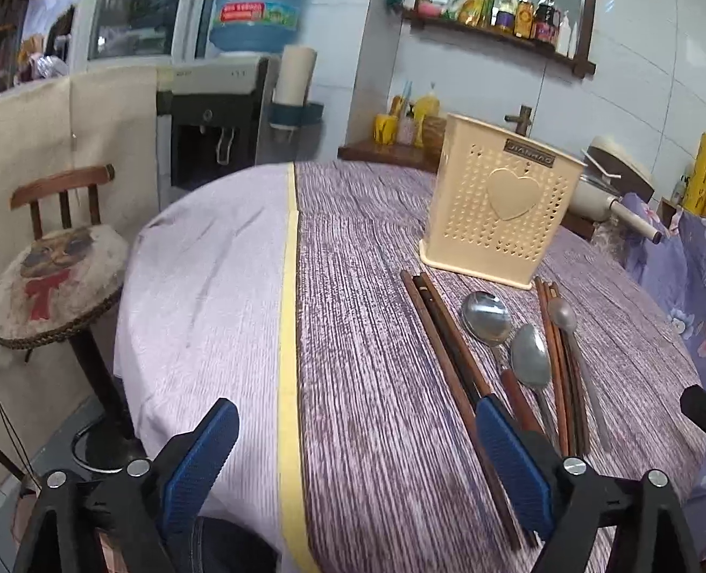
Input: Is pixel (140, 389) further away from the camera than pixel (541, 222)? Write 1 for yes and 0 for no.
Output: 0
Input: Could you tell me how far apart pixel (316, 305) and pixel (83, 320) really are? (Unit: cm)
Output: 37.2
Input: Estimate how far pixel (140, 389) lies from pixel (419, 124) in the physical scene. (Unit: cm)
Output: 118.9
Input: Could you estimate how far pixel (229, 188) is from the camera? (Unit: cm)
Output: 43.8
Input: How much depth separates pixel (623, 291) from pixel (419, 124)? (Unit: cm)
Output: 68.9
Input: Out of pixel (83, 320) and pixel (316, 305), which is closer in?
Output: pixel (316, 305)
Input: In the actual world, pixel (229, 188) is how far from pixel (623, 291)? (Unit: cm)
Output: 62.5
